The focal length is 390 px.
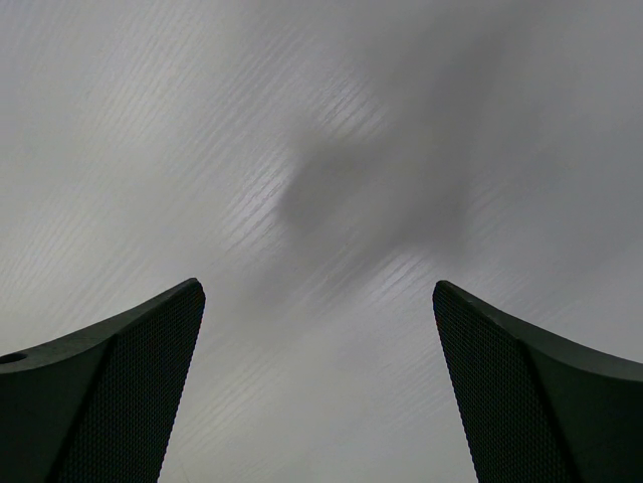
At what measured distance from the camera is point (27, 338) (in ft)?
0.82

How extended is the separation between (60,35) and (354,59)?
137 millimetres

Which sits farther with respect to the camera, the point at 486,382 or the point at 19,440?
the point at 486,382

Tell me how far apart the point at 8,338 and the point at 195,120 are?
200mm

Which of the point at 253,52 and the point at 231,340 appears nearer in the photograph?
the point at 253,52

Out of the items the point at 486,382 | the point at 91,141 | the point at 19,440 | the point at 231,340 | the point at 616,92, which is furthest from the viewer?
the point at 231,340

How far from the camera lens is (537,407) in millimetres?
80

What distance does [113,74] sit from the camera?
183 millimetres

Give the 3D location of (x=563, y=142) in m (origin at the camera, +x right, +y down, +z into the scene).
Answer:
(0.100, -0.041, 0.163)

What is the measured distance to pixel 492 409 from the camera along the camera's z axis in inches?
3.97

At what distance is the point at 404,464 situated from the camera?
237mm

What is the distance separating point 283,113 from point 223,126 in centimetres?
3.0

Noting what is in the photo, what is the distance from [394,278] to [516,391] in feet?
0.36

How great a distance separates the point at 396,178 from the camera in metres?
0.18

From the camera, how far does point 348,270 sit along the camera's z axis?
0.20 metres

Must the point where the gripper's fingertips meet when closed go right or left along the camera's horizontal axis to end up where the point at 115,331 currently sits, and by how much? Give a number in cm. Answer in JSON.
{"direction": "left", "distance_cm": 4.7}

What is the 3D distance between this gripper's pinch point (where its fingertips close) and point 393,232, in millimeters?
58

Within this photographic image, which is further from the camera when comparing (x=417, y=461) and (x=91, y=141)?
(x=417, y=461)

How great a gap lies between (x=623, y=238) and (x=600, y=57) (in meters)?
0.08

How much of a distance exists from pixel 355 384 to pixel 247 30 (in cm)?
18.7

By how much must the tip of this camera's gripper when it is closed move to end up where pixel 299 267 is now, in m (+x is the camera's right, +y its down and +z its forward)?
(-0.009, -0.005, 0.053)

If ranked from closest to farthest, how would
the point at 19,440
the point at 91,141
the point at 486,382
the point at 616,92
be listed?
1. the point at 19,440
2. the point at 486,382
3. the point at 616,92
4. the point at 91,141

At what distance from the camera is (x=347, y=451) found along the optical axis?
0.24 metres

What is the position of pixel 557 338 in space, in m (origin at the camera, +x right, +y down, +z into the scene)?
(0.056, 0.023, 0.093)

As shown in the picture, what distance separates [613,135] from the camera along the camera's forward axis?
0.16 meters

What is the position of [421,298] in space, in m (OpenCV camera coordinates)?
(0.049, 0.029, 0.198)

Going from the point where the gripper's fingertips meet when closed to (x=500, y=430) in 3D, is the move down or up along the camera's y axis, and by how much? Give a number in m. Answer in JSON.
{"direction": "down", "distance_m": 0.029}
